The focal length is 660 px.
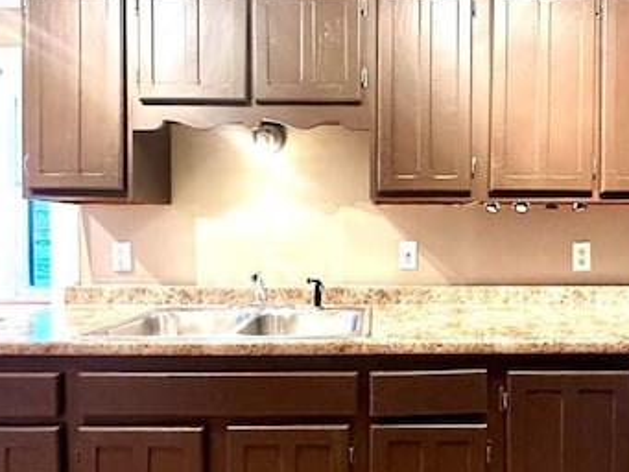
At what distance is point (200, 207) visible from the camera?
2752mm

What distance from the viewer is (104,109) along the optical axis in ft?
7.80

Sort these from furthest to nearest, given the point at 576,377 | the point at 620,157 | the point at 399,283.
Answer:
1. the point at 399,283
2. the point at 620,157
3. the point at 576,377

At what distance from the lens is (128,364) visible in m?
1.95

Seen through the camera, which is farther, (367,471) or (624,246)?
(624,246)

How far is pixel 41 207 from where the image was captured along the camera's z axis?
4580 millimetres

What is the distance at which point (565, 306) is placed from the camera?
2546mm

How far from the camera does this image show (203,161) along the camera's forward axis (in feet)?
9.00

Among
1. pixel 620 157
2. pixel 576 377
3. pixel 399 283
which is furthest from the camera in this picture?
pixel 399 283

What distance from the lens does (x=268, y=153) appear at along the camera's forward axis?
271 cm

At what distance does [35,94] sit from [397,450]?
1716 millimetres

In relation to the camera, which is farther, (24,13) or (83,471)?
(24,13)

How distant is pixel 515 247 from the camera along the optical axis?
2634 mm

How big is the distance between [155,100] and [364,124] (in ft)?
2.39

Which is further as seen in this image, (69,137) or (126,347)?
(69,137)

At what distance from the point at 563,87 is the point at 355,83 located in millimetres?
737

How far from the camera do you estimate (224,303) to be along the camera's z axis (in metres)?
2.67

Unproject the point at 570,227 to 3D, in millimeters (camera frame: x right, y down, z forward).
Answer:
(1059, -34, 2609)

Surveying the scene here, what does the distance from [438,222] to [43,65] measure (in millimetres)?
1564

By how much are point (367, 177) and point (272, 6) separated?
77 centimetres

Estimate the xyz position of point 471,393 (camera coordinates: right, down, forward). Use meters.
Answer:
(0.46, 0.46, 1.88)

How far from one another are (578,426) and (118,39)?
6.46 feet

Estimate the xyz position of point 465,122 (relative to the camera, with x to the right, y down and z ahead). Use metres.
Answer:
(0.54, -0.40, 2.27)
